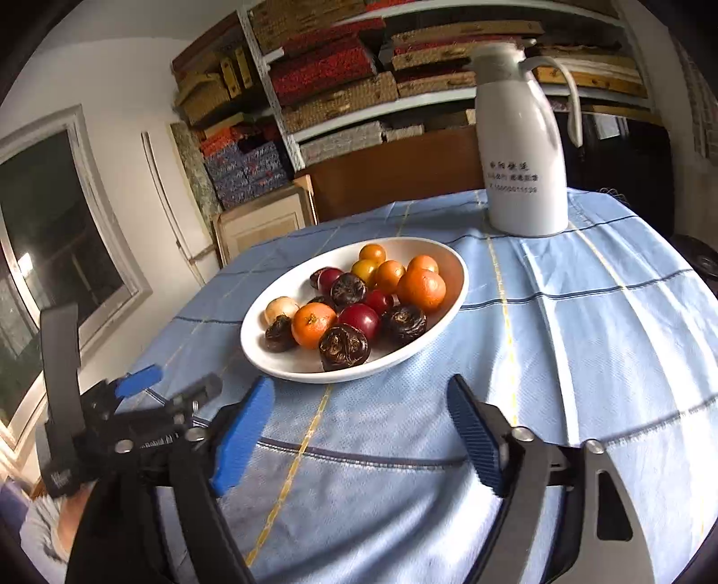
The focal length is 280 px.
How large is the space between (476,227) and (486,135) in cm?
15.5

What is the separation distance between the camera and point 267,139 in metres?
1.29

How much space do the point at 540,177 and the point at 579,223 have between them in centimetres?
12.7

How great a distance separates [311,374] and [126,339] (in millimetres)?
1268

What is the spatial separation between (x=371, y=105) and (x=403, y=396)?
46.72 inches

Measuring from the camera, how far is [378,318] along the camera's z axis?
24.6 cm

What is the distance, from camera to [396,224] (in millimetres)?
539

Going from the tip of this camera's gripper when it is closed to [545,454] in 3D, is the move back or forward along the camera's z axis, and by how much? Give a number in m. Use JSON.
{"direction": "back", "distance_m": 0.070}

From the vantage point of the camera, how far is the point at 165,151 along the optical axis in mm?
1068

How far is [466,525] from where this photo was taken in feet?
0.36

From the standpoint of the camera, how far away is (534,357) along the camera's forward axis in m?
0.19

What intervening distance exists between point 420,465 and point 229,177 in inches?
66.66

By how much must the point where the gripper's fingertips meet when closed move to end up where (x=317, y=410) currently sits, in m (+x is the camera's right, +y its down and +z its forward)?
(-0.038, 0.053, 0.092)

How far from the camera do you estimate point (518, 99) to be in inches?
9.80

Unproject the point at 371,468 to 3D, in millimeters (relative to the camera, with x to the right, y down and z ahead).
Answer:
(7, 111, 166)

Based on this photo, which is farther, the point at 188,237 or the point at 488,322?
the point at 188,237

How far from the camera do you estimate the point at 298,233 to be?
27.12 inches

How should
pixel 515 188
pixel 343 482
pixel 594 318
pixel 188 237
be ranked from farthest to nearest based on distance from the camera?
pixel 188 237 > pixel 515 188 > pixel 594 318 > pixel 343 482

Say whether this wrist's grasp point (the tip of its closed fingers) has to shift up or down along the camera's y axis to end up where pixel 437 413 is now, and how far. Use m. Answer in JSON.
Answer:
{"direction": "down", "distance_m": 0.042}

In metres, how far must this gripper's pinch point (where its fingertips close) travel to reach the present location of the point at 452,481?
0.09

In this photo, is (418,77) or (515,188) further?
(418,77)

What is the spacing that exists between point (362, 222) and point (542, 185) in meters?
0.40

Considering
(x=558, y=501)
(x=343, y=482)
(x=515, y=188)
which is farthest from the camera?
(x=515, y=188)

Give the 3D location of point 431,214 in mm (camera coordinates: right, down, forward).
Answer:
(143, -185, 524)

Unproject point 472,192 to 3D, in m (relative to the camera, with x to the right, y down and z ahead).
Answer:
(0.261, -0.266, 0.570)

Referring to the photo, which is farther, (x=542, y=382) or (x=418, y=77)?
(x=418, y=77)

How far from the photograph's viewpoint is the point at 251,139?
1.32 m
